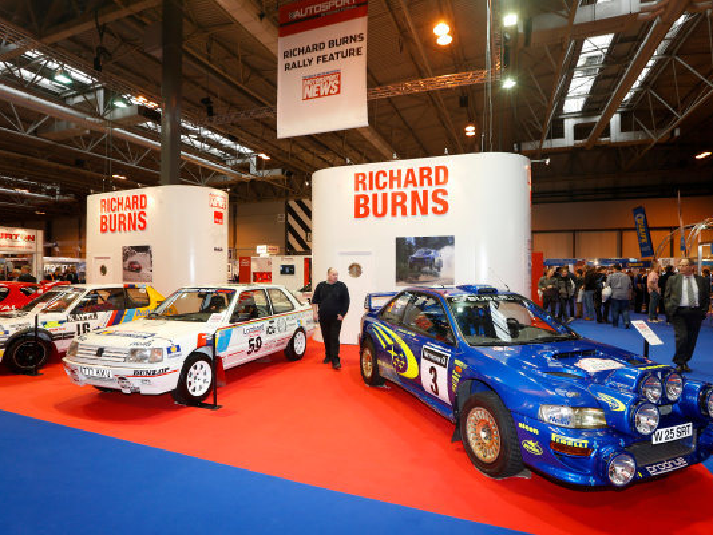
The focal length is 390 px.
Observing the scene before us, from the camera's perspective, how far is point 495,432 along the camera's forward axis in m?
2.74

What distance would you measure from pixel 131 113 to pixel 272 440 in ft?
35.6

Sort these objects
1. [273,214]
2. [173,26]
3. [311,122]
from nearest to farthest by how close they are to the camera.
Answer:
[311,122]
[173,26]
[273,214]

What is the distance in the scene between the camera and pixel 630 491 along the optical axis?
2.68 metres

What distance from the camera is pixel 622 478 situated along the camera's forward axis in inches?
86.3

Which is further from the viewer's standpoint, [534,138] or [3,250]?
[534,138]

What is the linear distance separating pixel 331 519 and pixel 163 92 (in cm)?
983

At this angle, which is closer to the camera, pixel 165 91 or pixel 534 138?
pixel 165 91

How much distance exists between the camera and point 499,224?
6690mm

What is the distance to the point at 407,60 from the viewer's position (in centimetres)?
1009

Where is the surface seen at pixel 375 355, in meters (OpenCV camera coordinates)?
(0.24, 1.10, 4.85)

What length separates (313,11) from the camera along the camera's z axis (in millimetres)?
6293

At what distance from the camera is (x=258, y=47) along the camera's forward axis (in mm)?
9558

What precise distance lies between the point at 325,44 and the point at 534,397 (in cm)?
593

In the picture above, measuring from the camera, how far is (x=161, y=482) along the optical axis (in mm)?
2847

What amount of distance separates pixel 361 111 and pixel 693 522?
19.2ft

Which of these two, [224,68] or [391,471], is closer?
[391,471]

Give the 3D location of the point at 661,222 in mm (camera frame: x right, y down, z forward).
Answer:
(15732, -2308, 19550)

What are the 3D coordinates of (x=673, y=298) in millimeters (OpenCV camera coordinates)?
(4545, 451, 5430)

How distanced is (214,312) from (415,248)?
144 inches

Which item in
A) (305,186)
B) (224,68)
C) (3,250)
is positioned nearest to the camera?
(224,68)

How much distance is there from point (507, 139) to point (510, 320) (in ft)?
37.2

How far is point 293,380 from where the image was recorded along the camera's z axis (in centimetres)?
537
